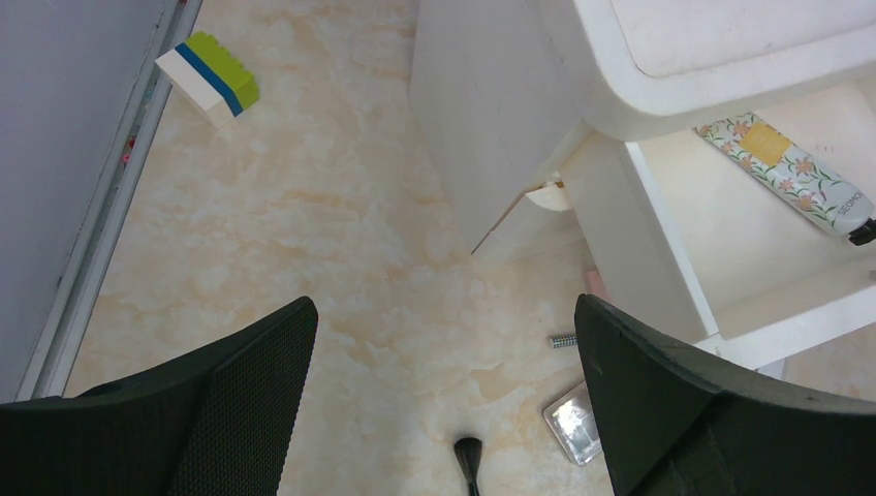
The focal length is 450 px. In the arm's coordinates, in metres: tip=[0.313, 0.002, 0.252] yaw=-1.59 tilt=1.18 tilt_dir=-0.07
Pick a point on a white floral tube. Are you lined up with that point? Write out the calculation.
White floral tube: at (789, 171)
Spot straight below the gripper: (404, 357)
Error right in the picture ≈ 0.208 m
Error up in the picture ≈ 0.095 m
Picture right, in the arm's axes = (cos(yaw), sin(yaw)) = (cos(-1.59), sin(-1.59)) = (-0.019, -1.000)
Picture up, in the arm's axes = (-sin(yaw), cos(yaw)) = (1.000, -0.019)
Move = error right × picture right + error up × picture up = 0.208 × (-0.019, -1.000) + 0.095 × (1.000, -0.019) = (0.091, -0.210) m
Goal = tip + move = (0.313, 0.002) + (0.091, -0.210) = (0.404, -0.208) m
Length of the move = √(0.091² + (-0.210)²) = 0.229 m
Lined up (within 0.02 m)? 0.229 ≥ 0.02, so no
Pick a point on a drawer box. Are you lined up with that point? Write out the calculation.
Drawer box: at (725, 271)
Spot straight below the gripper: (404, 357)
Error right in the picture ≈ 0.169 m
Error up in the picture ≈ 0.038 m
Picture right, in the arm's axes = (cos(yaw), sin(yaw)) = (cos(-1.59), sin(-1.59)) = (-0.019, -1.000)
Picture up, in the arm's axes = (-sin(yaw), cos(yaw)) = (1.000, -0.019)
Move = error right × picture right + error up × picture up = 0.169 × (-0.019, -1.000) + 0.038 × (1.000, -0.019) = (0.035, -0.170) m
Goal = tip + move = (0.313, 0.002) + (0.035, -0.170) = (0.348, -0.168) m
Length of the move = √(0.035² + (-0.170)²) = 0.174 m
Lined up (within 0.02 m)? 0.174 ≥ 0.02, so no
